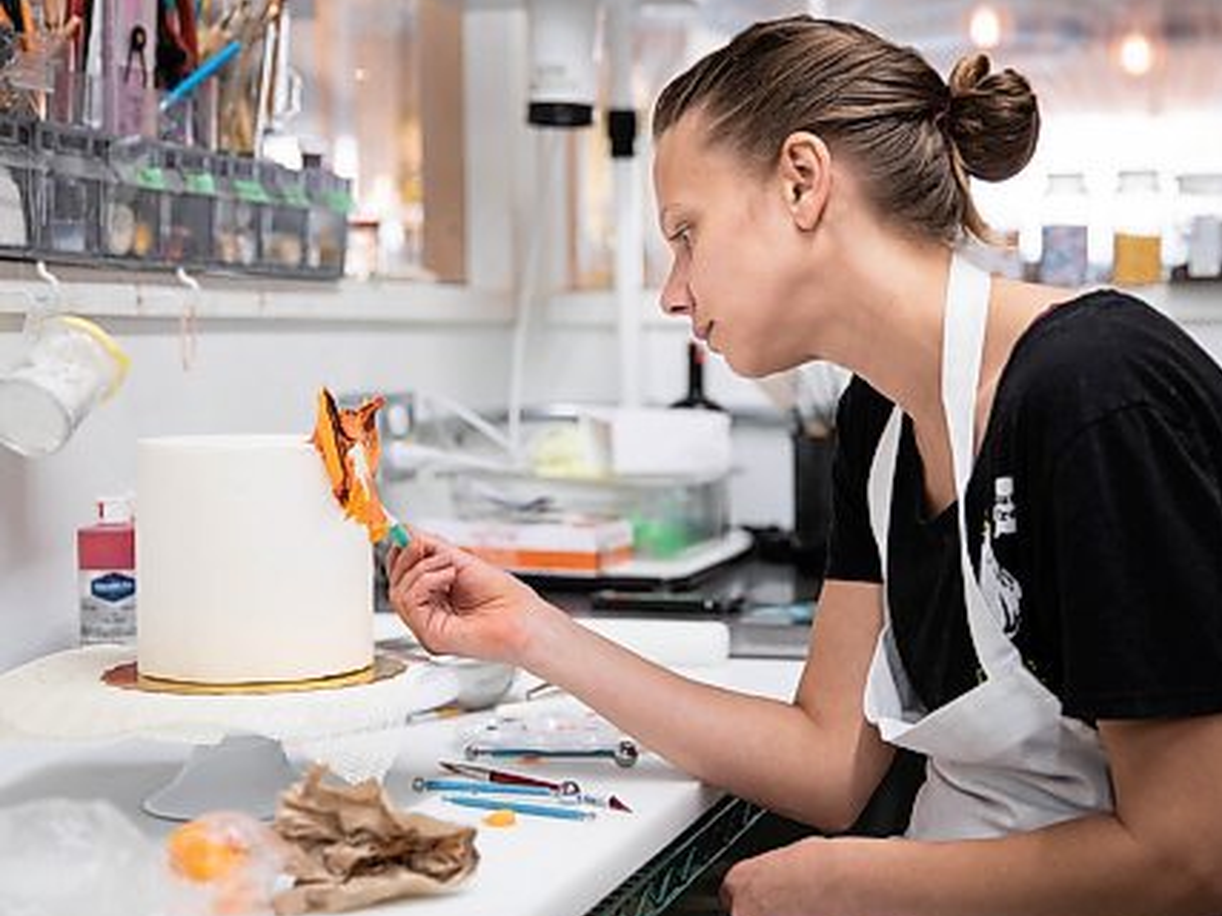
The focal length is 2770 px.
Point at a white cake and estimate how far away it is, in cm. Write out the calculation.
Pixel: (247, 565)
Endpoints: (176, 439), (313, 676)
Size in pixels = √((313 − 176)² + (676 − 439)²) = 274 px
True size ≈ 20.3 cm
Depth = focal length × true size / size in pixels = 2770 × 20.3 / 274 = 205.2 cm
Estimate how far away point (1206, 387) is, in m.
2.03
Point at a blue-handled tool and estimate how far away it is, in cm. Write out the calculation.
Pixel: (522, 808)
Endpoints: (445, 797), (593, 817)
Size in pixels = √((593 − 445)² + (817 − 797)²) = 149 px
True size ≈ 11.1 cm
Depth = focal length × true size / size in pixels = 2770 × 11.1 / 149 = 206.4 cm
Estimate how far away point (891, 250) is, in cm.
220.7
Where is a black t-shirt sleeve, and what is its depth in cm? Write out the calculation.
Pixel: (1146, 573)
Endpoints: (1123, 410), (1163, 714)
Size in pixels = √((1163 − 1123)² + (714 − 410)²) = 307 px
True size ≈ 21.6 cm
Depth = focal length × true size / size in pixels = 2770 × 21.6 / 307 = 194.9 cm
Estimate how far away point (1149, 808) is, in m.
1.99
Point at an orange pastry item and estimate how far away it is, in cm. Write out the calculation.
Pixel: (353, 459)
Endpoints: (327, 390), (376, 542)
Size in pixels = √((376 − 327)² + (542 − 390)²) = 160 px
True size ≈ 12.0 cm
Depth = focal length × true size / size in pixels = 2770 × 12.0 / 160 = 207.8 cm
